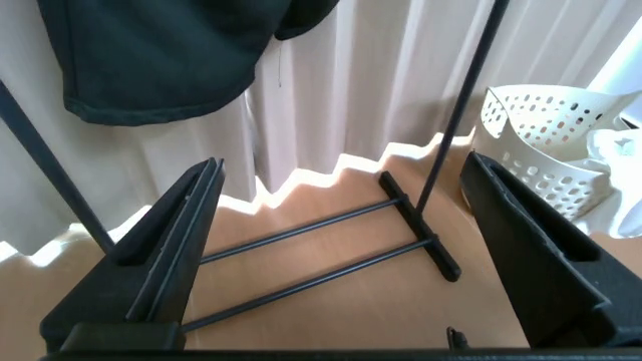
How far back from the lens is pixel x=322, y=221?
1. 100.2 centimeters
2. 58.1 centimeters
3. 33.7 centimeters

1

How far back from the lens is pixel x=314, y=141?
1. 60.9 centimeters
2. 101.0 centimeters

2

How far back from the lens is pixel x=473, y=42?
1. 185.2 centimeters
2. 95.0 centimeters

2

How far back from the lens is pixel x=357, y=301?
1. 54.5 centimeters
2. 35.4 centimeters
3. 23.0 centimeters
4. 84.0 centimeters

4

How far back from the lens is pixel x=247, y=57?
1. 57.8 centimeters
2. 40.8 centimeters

2

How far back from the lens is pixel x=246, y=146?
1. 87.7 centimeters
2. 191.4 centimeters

1

